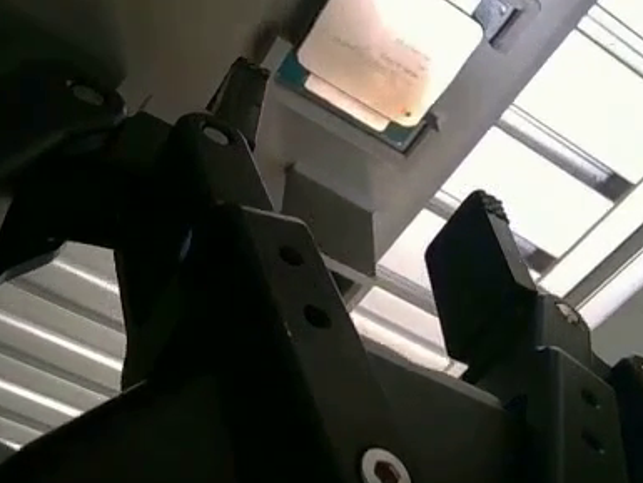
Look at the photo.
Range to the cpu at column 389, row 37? about 7.0 inches
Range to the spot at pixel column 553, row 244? about 9.8 inches
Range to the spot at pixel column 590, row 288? about 10.2 inches
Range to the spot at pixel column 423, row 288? about 10.3 inches
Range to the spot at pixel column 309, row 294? about 3.2 inches
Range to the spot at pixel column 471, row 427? about 3.4 inches
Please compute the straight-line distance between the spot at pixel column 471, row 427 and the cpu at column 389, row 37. about 4.8 inches
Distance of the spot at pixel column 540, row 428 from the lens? about 3.4 inches
